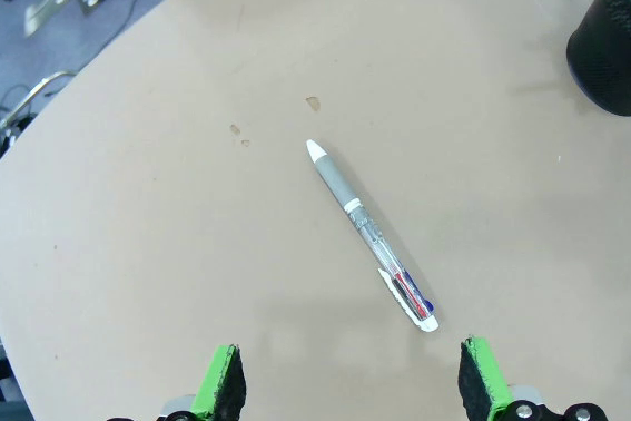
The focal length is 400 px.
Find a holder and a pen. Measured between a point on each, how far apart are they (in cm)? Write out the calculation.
Holder: at (630, 45), depth ≈ 16.5 cm
Pen: at (372, 235), depth ≈ 24.0 cm
Offset across the image ≈ 18.1 cm
Depth offset = 24.0 − 16.5 = 7.5 cm
Distance = √(offset across the image² + depth offset²) = √(18.1² + 7.5²) = 19.6 cm
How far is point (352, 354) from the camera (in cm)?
24.0
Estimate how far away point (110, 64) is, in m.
0.29
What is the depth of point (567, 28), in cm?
24.3
